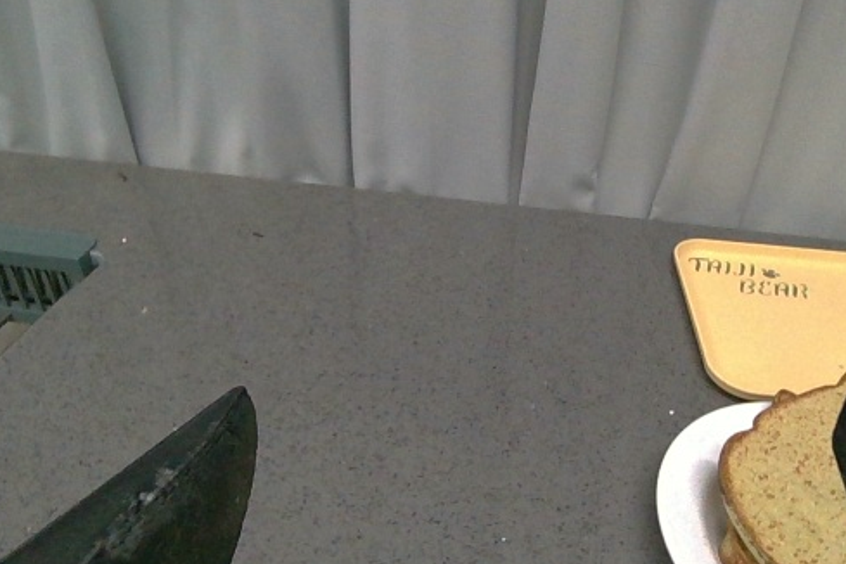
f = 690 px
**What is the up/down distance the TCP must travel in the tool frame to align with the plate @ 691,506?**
Down by 9.5 inches.

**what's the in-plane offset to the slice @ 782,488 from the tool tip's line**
Right by 6.1 inches, down by 8.4 inches.

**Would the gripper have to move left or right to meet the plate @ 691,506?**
Right.

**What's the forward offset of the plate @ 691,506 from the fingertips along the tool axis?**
8.0 inches.

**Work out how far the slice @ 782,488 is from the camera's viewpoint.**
14.6 inches.

